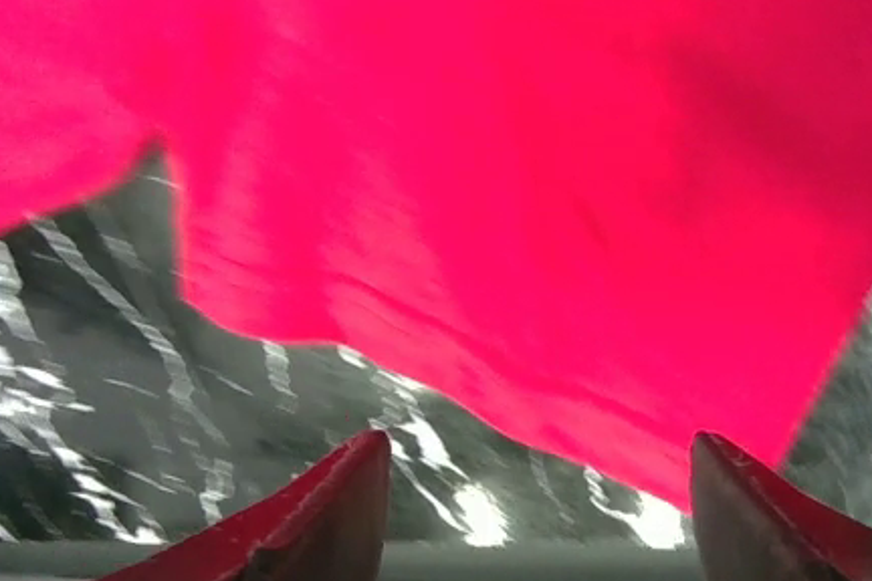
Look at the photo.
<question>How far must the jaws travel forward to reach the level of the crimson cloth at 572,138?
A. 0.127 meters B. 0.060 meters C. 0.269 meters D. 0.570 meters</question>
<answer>B</answer>
